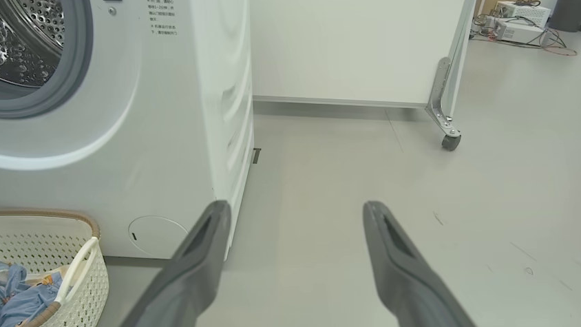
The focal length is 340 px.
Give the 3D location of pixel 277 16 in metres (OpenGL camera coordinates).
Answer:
(-0.038, 0.409, -1.014)

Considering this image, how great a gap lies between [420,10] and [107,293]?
1023mm

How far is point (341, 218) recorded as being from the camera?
2.440 ft

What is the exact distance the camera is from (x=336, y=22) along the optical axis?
101.6 cm

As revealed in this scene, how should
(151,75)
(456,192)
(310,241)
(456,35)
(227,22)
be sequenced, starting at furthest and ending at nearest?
(456,35)
(456,192)
(310,241)
(227,22)
(151,75)

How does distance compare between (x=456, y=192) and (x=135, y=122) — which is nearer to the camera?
(x=135, y=122)

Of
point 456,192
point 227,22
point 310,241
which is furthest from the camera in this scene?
point 456,192

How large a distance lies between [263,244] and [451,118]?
2.815ft

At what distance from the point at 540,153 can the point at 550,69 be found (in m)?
1.026

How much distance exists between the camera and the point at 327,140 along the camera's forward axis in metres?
1.046

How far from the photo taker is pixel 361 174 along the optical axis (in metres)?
0.891

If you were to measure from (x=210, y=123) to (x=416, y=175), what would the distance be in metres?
0.611

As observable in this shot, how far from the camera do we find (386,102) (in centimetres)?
113.0

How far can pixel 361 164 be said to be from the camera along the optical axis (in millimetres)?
933

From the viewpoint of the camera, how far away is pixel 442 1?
3.238ft

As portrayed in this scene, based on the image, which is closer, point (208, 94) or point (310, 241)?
point (208, 94)

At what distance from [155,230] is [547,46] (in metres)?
2.465

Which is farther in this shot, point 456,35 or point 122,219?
point 456,35

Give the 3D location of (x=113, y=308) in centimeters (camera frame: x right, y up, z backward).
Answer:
(-29.4, -23.7, -53.2)

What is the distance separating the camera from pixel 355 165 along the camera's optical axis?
36.47 inches

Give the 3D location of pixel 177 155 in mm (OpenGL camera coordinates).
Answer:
(-156, 12, -471)

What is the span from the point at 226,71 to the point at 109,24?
19.5 centimetres

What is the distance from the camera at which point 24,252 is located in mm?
543
